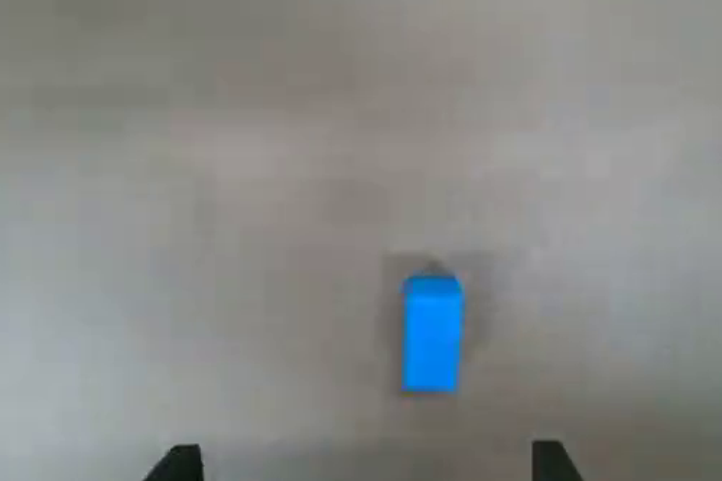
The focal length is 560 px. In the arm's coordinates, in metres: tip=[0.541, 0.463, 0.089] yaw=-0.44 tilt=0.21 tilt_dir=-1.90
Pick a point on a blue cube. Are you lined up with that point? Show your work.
Blue cube: at (432, 331)
Spot straight below the gripper: (378, 320)
Offset right in the picture ≈ 0.020 m
Offset up in the picture ≈ 0.006 m
Picture right, in the arm's axes = (cos(yaw), sin(yaw)) = (cos(-0.44), sin(-0.44)) = (0.905, -0.426)
Picture up, in the arm's axes = (-sin(yaw), cos(yaw)) = (0.426, 0.905)
Move = offset right × picture right + offset up × picture up = 0.020 × (0.905, -0.426) + 0.006 × (0.426, 0.905) = (0.021, -0.003) m
Target = tip + move = (0.541, 0.463) + (0.021, -0.003) = (0.562, 0.460) m
Length of the move = √(0.021² + (-0.003)²) = 0.021 m
Lined up (within 0.02 m)? 0.021 ≥ 0.02, so no
